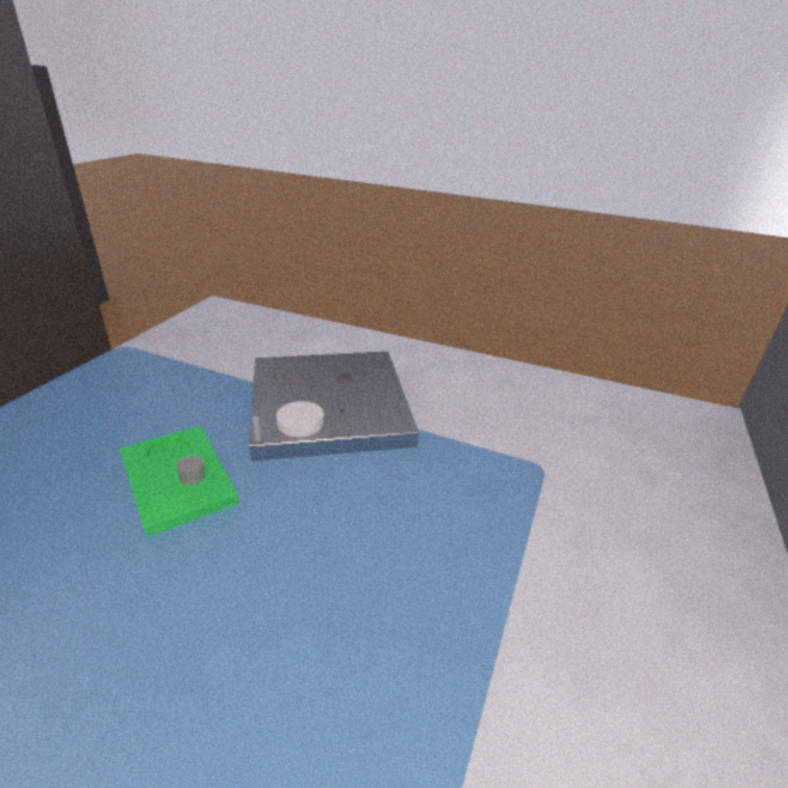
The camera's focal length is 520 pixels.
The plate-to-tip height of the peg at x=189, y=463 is 15 mm.
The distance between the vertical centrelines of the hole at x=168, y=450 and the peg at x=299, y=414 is 125 mm.
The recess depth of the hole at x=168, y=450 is 4 mm.
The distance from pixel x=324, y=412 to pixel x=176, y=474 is 152 mm.
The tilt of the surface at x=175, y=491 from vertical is 90°.
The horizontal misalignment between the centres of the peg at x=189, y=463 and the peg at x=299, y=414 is 113 mm.
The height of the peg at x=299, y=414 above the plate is 10 mm.
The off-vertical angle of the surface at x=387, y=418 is 90°.
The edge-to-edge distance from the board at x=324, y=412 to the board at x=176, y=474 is 28 mm.
